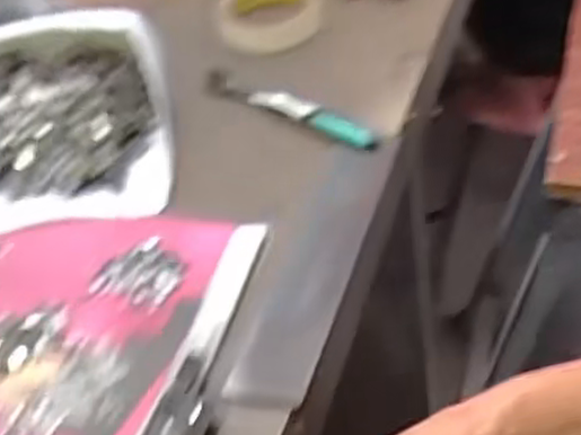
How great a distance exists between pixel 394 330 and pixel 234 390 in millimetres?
560

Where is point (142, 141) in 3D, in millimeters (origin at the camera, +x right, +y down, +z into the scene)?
(-115, -61, 676)

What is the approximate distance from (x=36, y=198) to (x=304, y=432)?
28.2cm

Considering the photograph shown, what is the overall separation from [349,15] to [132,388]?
0.427 metres

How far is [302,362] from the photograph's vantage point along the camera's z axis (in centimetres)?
51.6

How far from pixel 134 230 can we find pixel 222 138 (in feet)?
0.376

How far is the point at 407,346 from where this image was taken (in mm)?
1042

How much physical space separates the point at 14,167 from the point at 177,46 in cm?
17.1

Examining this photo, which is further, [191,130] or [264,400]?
[191,130]

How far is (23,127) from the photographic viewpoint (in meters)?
0.663

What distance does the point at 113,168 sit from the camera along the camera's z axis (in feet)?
2.143

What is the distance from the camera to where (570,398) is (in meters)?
0.443

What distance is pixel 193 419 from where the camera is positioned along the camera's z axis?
0.474 meters

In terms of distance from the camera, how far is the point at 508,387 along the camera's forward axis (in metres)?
0.451

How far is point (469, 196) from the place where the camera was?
153.5 cm

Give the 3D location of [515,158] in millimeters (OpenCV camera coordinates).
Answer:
(429, -113, 1537)

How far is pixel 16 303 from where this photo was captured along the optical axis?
0.574m

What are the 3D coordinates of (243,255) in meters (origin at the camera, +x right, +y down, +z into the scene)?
(-0.030, 0.025, 0.568)

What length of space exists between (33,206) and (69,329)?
130 millimetres
